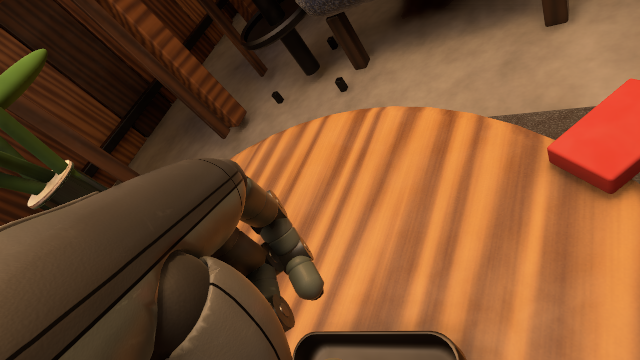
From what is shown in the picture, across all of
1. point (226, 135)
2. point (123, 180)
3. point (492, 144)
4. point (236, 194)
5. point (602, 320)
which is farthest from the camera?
point (226, 135)

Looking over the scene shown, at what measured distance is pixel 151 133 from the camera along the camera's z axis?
2.51m

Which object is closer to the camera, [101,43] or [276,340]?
[276,340]

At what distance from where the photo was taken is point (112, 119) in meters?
2.29

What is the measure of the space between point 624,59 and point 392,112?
825 millimetres

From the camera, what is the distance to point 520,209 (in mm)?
301

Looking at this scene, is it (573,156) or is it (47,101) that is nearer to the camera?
(573,156)

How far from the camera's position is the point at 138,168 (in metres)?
2.25

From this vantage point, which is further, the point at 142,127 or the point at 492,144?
the point at 142,127

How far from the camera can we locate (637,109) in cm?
27.5

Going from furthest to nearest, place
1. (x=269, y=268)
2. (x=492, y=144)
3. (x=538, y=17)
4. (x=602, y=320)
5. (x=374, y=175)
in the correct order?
(x=538, y=17) > (x=374, y=175) > (x=492, y=144) > (x=602, y=320) > (x=269, y=268)

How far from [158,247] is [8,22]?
2.59 metres

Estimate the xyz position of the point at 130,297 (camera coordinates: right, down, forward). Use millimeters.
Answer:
(-37, 23, 68)

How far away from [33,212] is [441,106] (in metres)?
2.21

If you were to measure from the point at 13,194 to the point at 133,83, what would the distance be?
95.8 centimetres

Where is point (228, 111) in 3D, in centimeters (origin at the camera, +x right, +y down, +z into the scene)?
(-43.0, -32.2, 166.6)

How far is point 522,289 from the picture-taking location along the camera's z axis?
0.873 ft

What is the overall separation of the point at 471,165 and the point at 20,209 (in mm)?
2399

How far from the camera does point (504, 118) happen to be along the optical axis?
97.5cm

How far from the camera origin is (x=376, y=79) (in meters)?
1.42

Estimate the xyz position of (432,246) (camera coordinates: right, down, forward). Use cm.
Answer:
(10.3, 6.1, 32.5)

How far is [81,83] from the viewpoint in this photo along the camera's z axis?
2159 millimetres

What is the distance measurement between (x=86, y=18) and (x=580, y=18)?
2.53m
